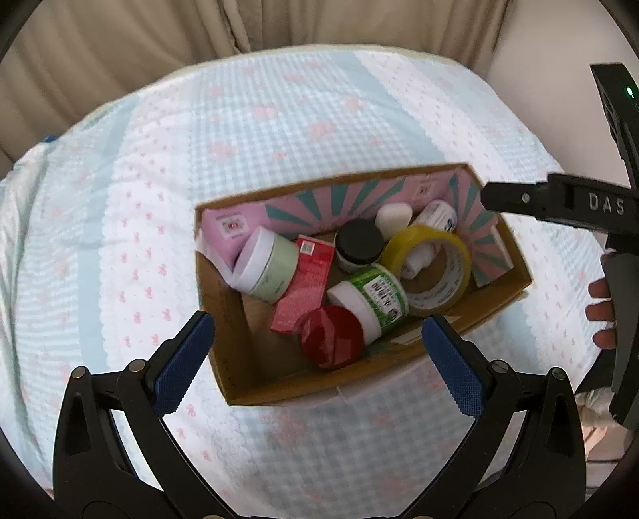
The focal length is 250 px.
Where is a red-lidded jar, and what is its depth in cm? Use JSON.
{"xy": [331, 339], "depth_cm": 18.7}
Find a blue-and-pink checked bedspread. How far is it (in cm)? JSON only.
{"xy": [240, 132], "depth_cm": 37.2}
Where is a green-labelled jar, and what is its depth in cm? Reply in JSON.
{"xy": [375, 297], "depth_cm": 21.1}
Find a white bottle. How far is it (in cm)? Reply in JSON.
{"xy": [435, 213], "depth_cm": 27.5}
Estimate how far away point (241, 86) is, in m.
0.431
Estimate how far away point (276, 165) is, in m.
0.346
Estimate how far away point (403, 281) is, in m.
0.282
